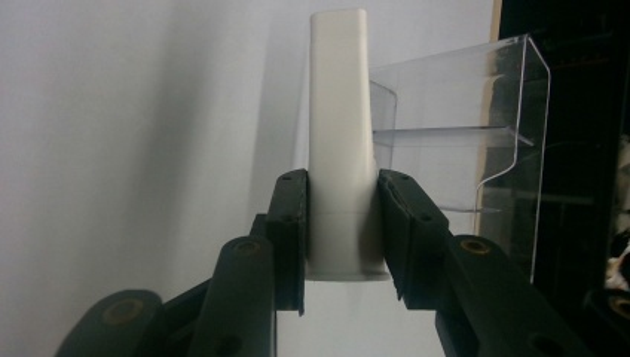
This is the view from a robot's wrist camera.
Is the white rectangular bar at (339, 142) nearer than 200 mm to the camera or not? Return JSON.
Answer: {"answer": true}
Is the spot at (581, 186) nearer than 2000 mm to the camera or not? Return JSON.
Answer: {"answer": true}
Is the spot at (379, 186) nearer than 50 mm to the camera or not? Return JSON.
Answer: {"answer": false}
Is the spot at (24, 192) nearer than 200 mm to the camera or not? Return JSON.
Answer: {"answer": true}
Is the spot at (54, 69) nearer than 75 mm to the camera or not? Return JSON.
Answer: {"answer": false}
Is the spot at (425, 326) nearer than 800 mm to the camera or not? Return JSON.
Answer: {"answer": true}
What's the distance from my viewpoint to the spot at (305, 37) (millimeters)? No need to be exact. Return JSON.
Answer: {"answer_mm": 188}
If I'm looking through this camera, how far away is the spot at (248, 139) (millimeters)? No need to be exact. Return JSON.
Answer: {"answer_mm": 164}
